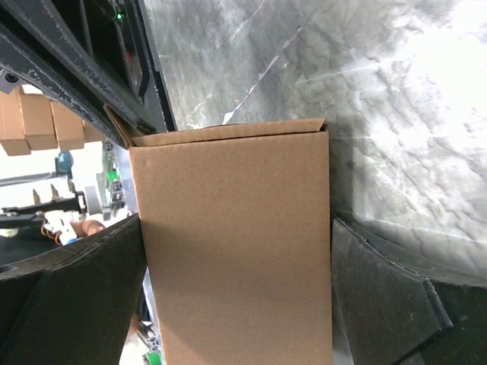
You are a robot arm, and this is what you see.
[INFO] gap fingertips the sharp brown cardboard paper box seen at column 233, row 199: 1 in.
